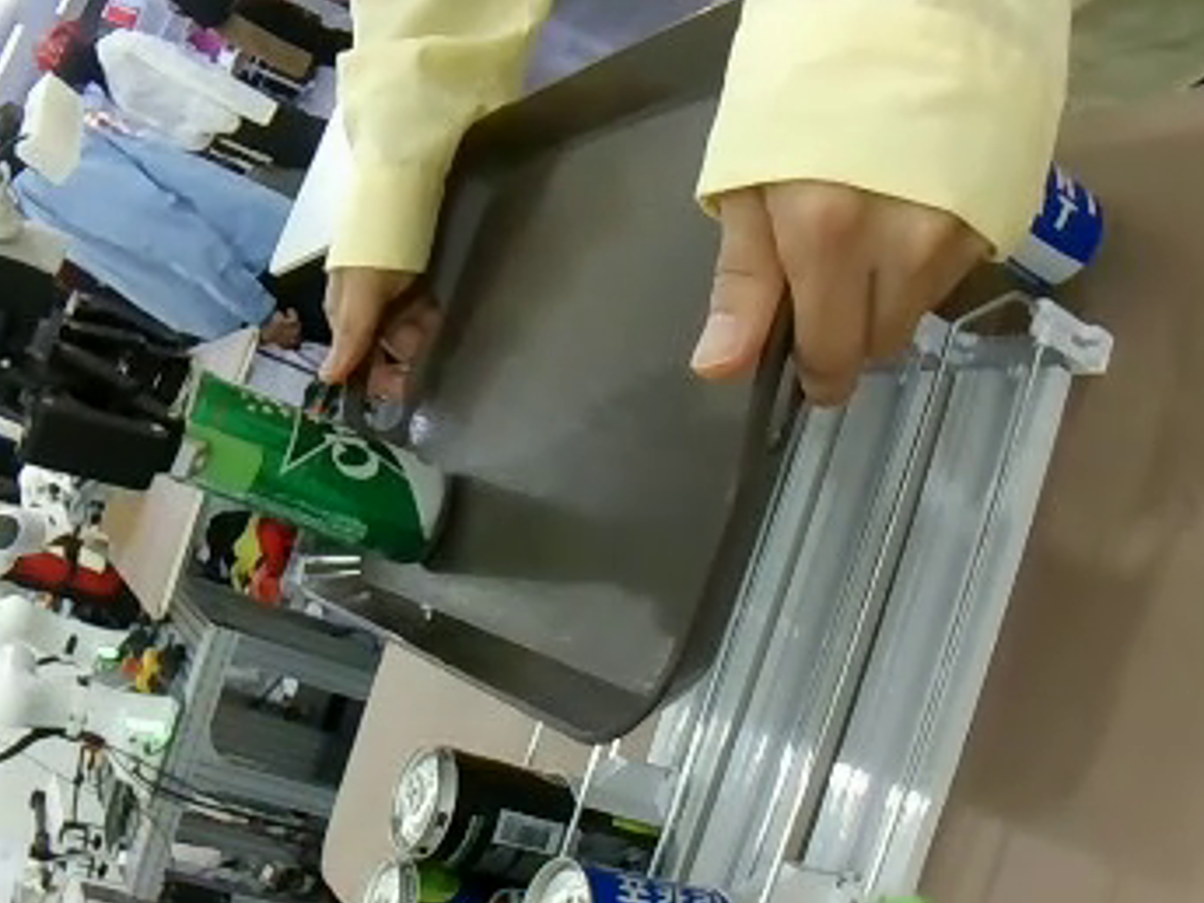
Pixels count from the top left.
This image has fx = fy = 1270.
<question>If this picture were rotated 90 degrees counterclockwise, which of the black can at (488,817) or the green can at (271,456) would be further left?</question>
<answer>the green can</answer>
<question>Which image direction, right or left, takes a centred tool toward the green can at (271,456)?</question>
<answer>left</answer>
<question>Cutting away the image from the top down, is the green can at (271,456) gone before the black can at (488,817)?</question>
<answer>yes</answer>
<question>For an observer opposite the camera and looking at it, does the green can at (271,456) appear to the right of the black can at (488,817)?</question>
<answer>yes</answer>
